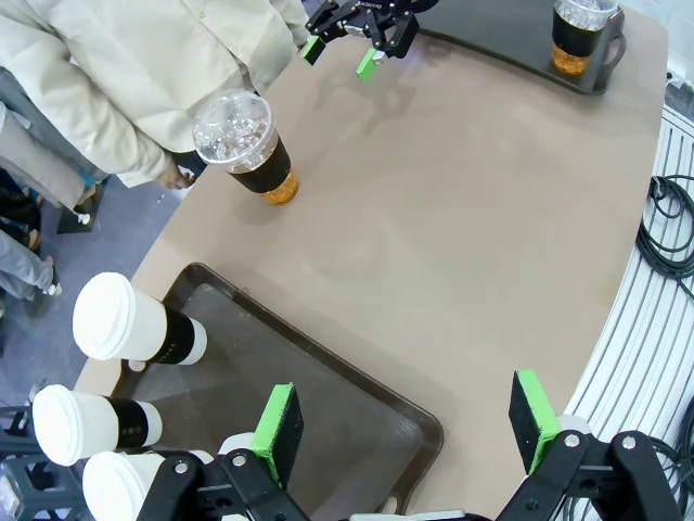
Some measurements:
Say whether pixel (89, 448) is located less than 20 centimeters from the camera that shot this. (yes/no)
No.

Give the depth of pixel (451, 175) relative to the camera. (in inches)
19.0 inches.

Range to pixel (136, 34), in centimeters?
45.9 centimeters.

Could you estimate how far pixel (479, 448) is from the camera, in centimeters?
38.2 centimeters.

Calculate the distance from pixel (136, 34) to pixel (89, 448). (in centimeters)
56.2 centimeters.

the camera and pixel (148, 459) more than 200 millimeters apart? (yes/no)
Yes.

